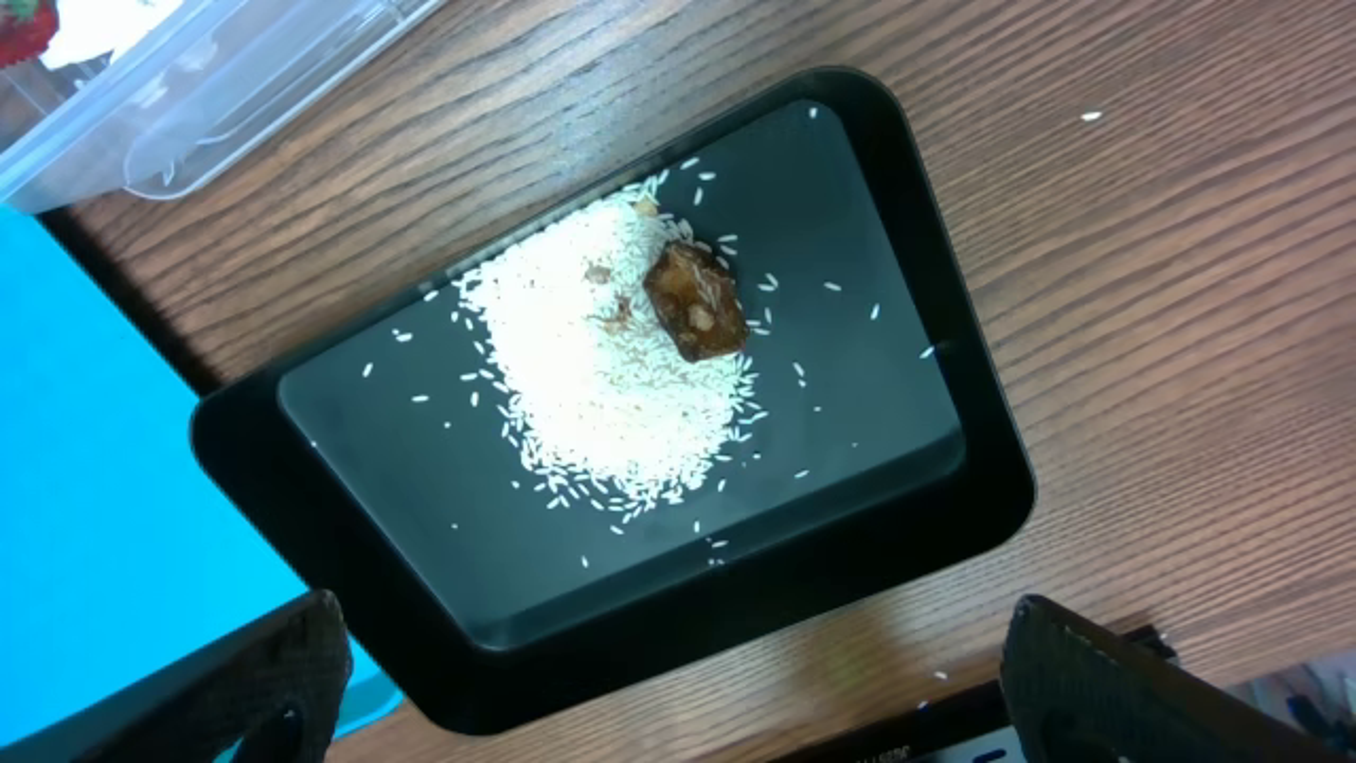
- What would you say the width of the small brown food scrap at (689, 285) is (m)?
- 0.029 m
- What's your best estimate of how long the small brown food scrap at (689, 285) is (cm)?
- 4.4 cm
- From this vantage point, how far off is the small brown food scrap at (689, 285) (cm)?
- 24.1 cm
